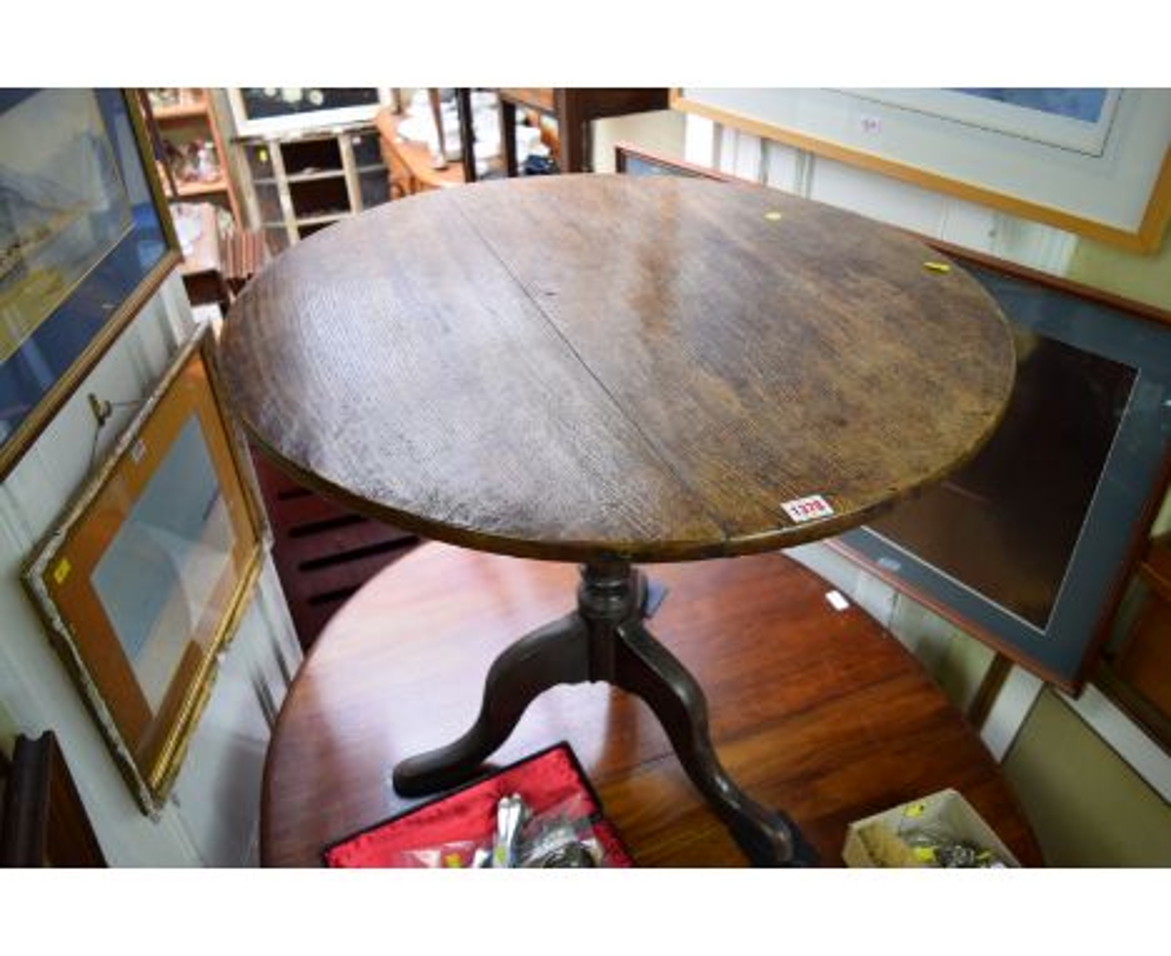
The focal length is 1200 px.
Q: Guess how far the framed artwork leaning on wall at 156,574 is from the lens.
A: 51in
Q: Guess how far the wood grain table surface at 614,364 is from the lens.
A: 41in
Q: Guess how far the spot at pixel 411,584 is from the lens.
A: 64in
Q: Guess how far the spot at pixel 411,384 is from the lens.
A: 40in
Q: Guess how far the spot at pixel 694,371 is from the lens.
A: 41in
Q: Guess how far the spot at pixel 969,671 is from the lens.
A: 62in
